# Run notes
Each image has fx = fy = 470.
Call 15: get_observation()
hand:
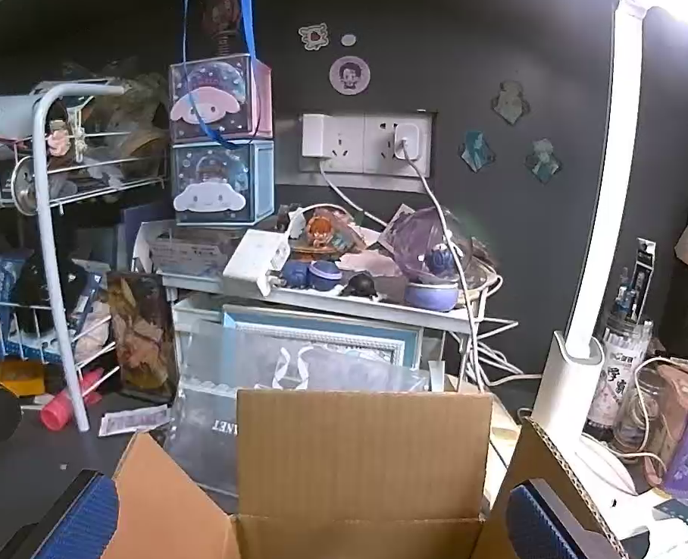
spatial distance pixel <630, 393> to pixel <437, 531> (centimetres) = 34.1
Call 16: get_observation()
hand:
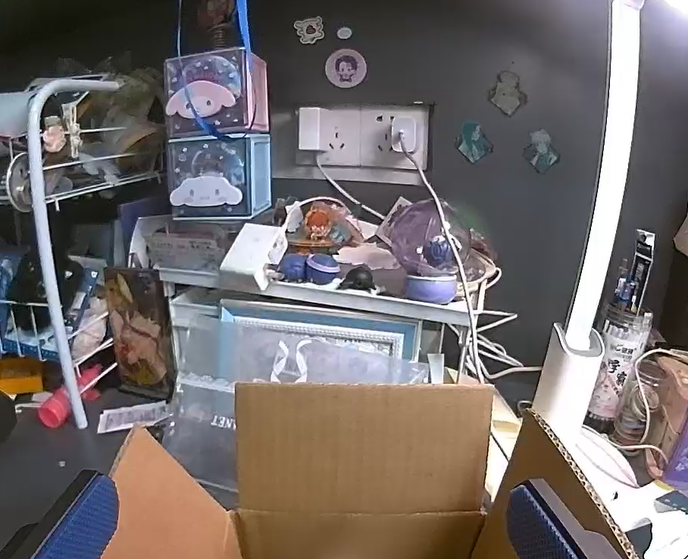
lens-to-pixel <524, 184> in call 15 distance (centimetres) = 51.4
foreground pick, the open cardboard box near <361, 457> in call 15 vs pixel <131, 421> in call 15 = open cardboard box near <361, 457> in call 15
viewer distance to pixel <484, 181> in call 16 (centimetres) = 52.5
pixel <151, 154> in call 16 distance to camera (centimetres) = 56.0
